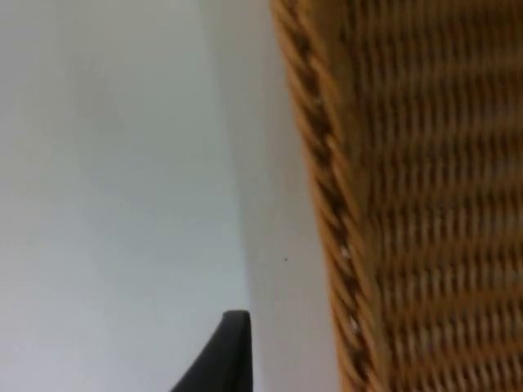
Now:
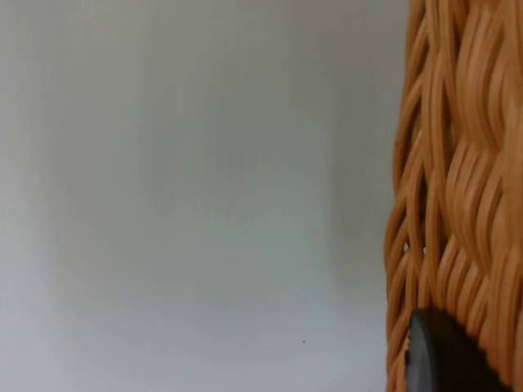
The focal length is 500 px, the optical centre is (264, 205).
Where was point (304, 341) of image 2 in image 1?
out of view
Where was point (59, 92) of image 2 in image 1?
out of view
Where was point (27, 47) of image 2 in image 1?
out of view
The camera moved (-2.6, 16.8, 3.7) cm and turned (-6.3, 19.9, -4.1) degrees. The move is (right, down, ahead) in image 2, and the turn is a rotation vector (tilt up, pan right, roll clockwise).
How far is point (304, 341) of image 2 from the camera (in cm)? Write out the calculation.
Match in image 1: out of view, so can't triangulate
Depth by eye ≈ 27.2 cm
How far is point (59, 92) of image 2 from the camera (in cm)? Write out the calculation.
Match in image 1: out of view, so can't triangulate
Depth by eye ≈ 19.5 cm
